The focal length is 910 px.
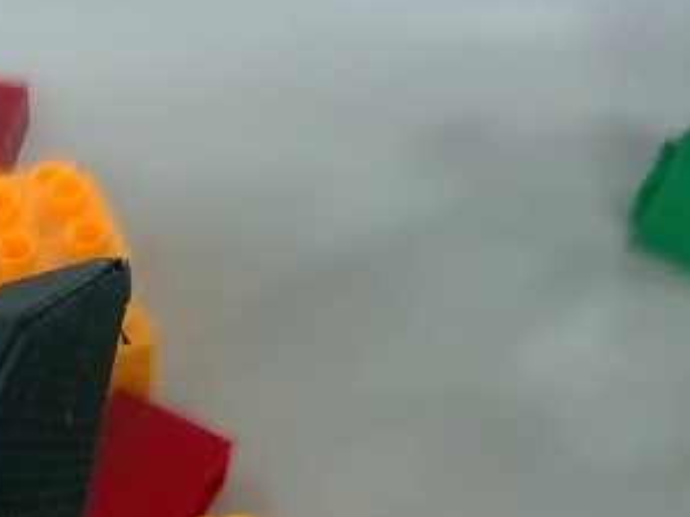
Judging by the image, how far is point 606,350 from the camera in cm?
25.6

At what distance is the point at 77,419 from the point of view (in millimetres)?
87

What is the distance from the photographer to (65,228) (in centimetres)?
21.2

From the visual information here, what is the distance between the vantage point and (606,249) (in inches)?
11.30

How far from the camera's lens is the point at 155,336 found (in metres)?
0.23

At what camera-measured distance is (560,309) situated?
0.26 m

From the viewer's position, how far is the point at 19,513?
0.237ft

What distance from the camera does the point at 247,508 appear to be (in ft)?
0.65
